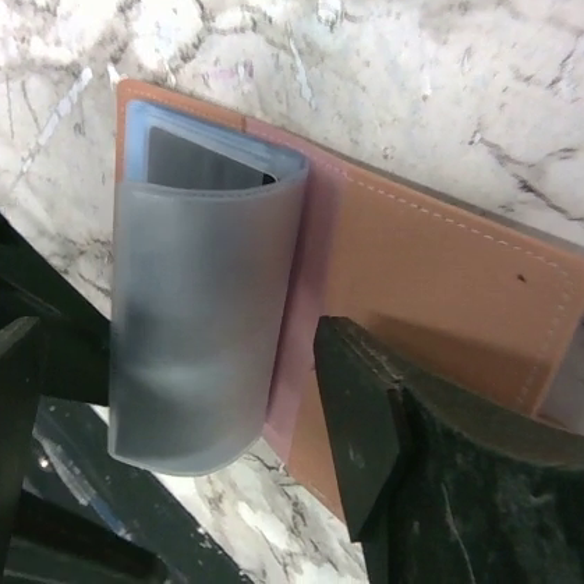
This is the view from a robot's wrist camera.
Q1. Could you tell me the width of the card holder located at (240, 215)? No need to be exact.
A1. About 5 cm

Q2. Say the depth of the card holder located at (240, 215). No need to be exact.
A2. About 15 cm

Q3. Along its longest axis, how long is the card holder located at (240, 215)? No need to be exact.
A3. About 10 cm

